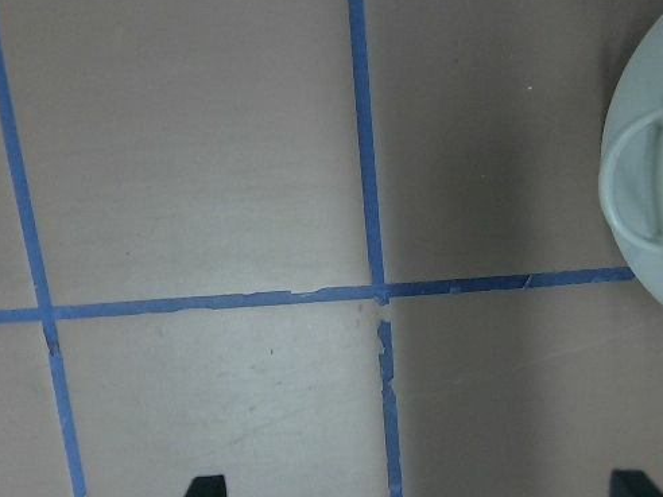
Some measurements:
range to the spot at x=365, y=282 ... 43cm
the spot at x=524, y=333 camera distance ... 43cm
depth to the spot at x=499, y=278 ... 43cm
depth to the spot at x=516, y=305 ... 43cm
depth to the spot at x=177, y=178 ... 43cm
